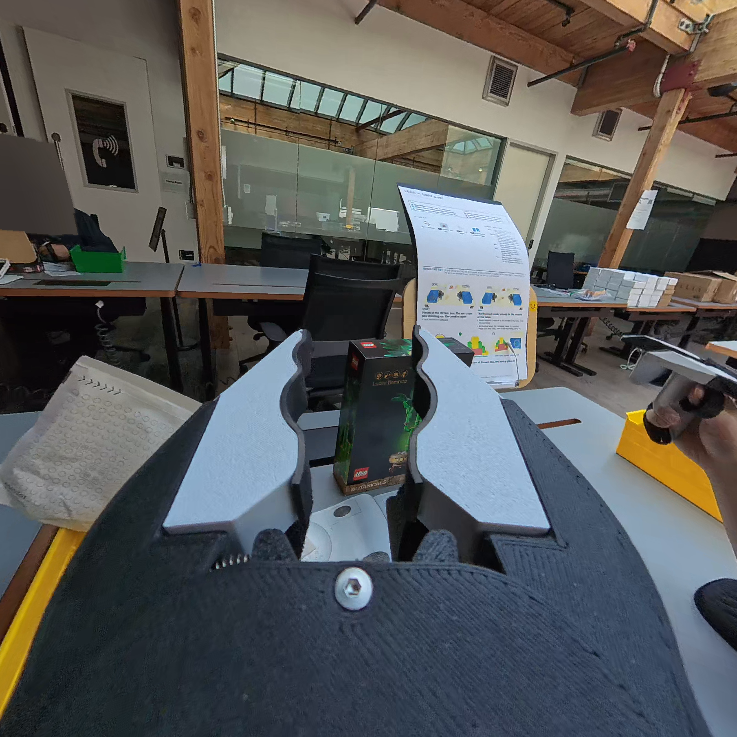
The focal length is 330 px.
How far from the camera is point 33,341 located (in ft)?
5.739

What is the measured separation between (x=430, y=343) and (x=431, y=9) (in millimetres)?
5048

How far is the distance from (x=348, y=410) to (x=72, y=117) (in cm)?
464.4

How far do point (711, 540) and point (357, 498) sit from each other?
0.612 metres

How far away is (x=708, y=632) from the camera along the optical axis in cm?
43.8

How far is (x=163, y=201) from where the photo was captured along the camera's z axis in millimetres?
3694

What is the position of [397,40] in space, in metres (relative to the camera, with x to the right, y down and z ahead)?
(0.303, -3.510, 3.421)

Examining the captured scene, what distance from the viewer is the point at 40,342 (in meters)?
1.768

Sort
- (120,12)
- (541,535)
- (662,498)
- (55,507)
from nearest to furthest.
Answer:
(541,535) < (55,507) < (662,498) < (120,12)

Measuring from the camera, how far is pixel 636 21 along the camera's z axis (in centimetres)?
303.0

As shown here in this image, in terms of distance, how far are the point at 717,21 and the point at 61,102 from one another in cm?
651.5

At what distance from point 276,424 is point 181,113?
4.760 m

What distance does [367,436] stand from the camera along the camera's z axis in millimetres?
514

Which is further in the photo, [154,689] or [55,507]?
[55,507]

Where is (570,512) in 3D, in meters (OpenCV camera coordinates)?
(0.040, 0.028, 0.066)

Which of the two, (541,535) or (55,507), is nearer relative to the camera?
(541,535)

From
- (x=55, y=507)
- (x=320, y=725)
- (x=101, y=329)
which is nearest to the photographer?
(x=320, y=725)

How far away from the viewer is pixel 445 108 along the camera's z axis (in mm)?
3917

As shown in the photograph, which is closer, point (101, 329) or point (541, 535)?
point (541, 535)

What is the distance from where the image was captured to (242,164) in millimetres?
3462

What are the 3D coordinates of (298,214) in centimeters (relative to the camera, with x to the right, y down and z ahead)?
(-84.4, -185.7, 388.3)

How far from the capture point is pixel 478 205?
749mm

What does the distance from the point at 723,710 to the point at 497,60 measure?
5.549 m
